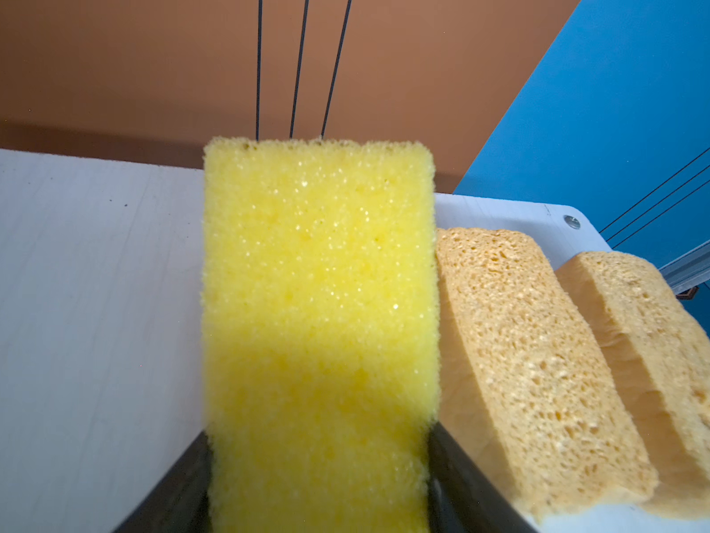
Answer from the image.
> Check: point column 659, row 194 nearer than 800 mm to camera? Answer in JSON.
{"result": true}
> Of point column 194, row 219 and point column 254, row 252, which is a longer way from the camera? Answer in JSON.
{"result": "point column 194, row 219"}
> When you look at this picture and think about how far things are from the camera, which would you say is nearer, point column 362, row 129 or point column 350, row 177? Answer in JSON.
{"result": "point column 350, row 177"}
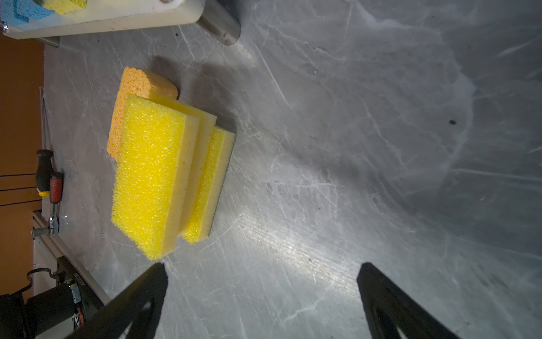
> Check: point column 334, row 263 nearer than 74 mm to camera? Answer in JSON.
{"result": false}
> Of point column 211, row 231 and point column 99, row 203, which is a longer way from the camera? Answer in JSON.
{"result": "point column 99, row 203"}
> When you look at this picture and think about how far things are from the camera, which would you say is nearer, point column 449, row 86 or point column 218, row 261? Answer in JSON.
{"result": "point column 449, row 86"}
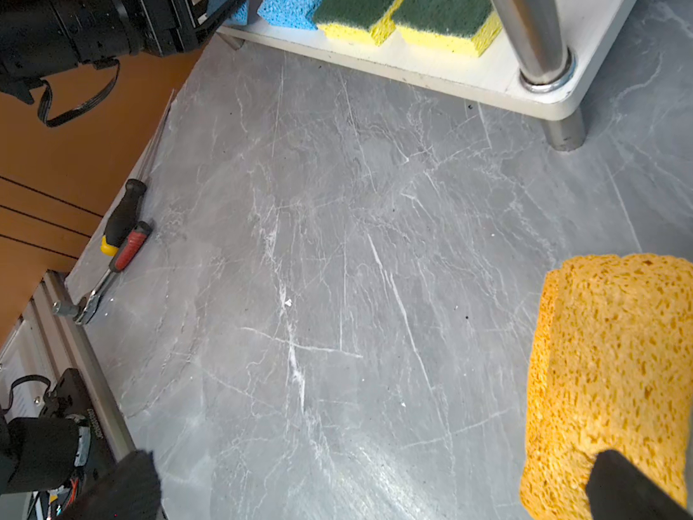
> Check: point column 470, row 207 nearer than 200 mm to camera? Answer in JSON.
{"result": false}
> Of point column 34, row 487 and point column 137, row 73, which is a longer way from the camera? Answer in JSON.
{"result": "point column 137, row 73"}
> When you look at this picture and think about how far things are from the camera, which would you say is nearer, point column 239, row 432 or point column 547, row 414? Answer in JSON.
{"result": "point column 547, row 414"}
